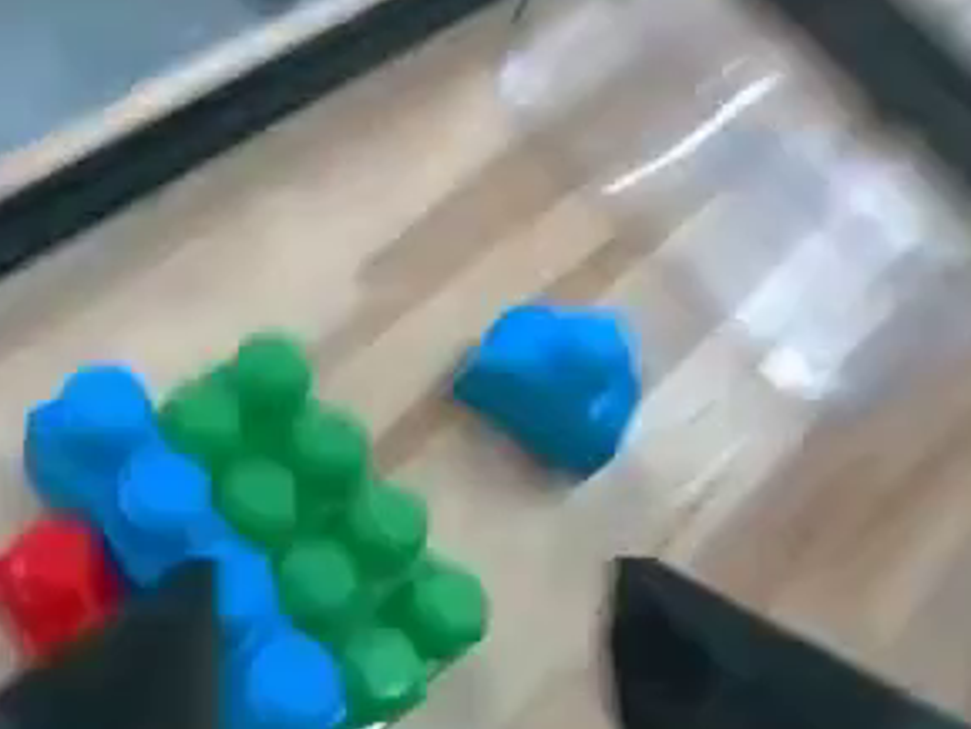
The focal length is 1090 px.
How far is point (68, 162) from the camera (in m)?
0.397
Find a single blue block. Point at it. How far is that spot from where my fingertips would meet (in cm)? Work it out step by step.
Where the fingertips would meet: at (427, 613), depth ≈ 11.0 cm
Single blue block: at (549, 384), depth ≈ 39.4 cm
Ahead = object depth - fingertip depth = 39.4 - 11.0 = 28.4 cm
Right of the fingertips ≈ 7.0 cm
Down from the fingertips ≈ -3.3 cm
Straight-line distance = √(ahead² + right² + down²) = √(28.4² + 7.0² + (-3.3)²) = 29.4 cm
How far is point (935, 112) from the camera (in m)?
0.582
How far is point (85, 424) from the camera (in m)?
0.313
